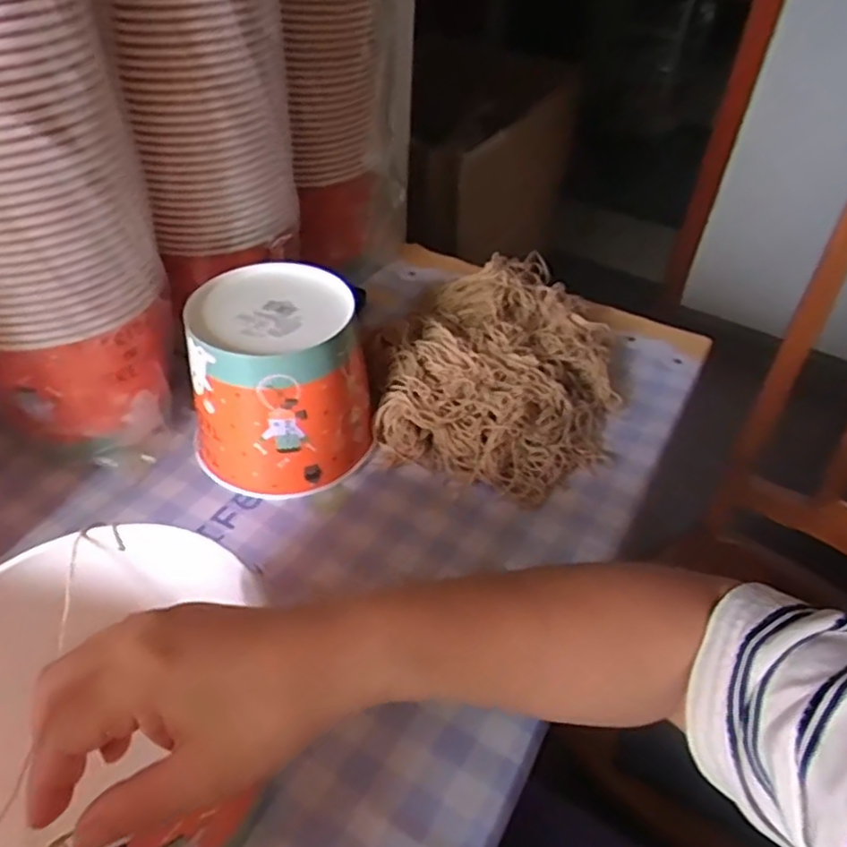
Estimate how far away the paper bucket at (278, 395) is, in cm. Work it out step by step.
Opposite edges: (277, 262), (277, 499)
Physical span ~ 20.3 cm
Span in the image = 499 - 262 = 237 px
Focal length ~ 690 px
Depth = focal length * physical span / span in the image = 690 * 20.3 / 237 = 59.1 cm
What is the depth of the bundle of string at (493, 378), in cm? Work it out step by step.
Opposite edges: (370, 378), (614, 380)
Physical span ~ 24.2 cm
Span in the image = sqrt((614 - 370)**2 + (380 - 378)**2) = 244 px
Depth = focal length * physical span / span in the image = 690 * 24.2 / 244 = 68.4 cm
